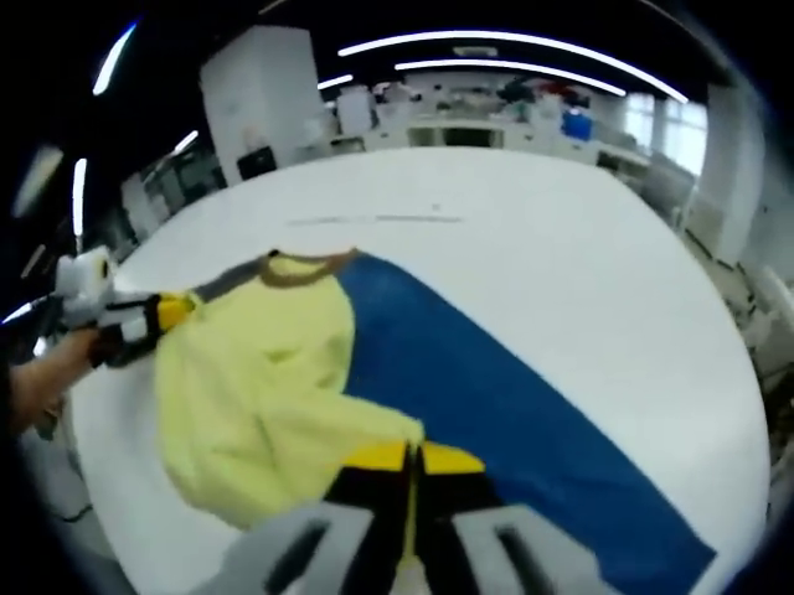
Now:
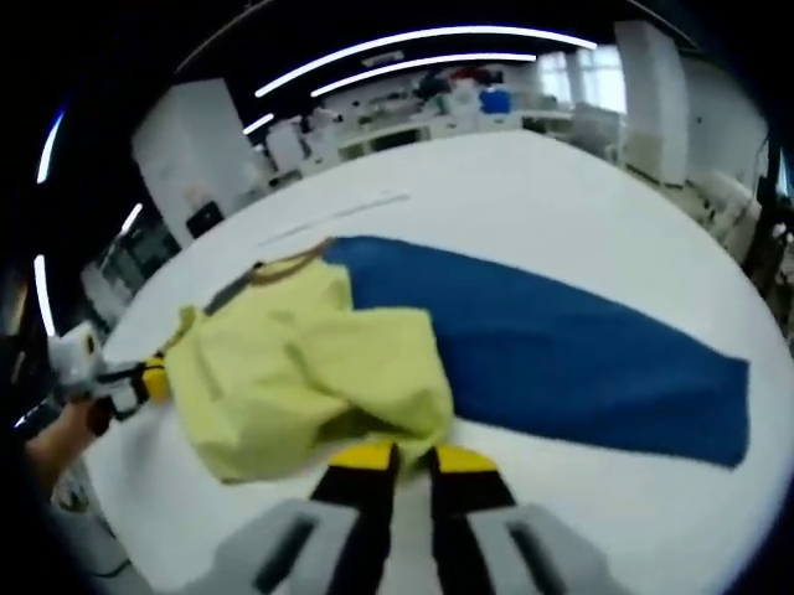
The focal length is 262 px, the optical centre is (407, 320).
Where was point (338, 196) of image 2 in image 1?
[385, 191]
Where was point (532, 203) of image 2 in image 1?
[597, 286]
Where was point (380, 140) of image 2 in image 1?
[453, 131]
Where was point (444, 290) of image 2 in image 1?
[457, 392]
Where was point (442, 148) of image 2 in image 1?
[511, 164]
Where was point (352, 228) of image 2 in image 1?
[385, 245]
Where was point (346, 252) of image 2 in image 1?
[364, 280]
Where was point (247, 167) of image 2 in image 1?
[311, 123]
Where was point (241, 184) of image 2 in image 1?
[301, 137]
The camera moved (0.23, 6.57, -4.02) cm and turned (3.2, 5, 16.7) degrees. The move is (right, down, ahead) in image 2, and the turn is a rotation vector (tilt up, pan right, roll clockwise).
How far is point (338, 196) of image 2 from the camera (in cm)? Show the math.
Same point in image 1: (385, 191)
Lens distortion: too large to triangulate
Depth by eye ~ 45.7 cm
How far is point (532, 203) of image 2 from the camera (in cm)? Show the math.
Same point in image 1: (597, 286)
Lens distortion: too large to triangulate
Depth by eye ~ 25.3 cm
